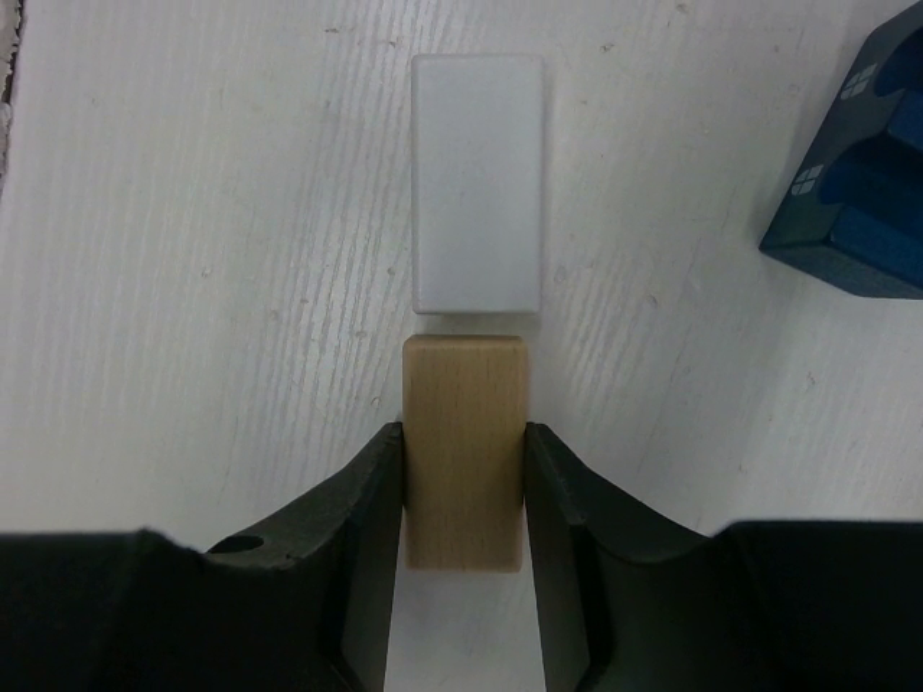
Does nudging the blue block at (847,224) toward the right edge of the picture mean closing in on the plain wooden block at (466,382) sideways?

no

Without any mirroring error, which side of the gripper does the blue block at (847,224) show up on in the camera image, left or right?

right

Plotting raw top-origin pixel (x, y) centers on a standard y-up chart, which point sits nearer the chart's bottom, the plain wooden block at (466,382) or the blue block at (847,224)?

the blue block

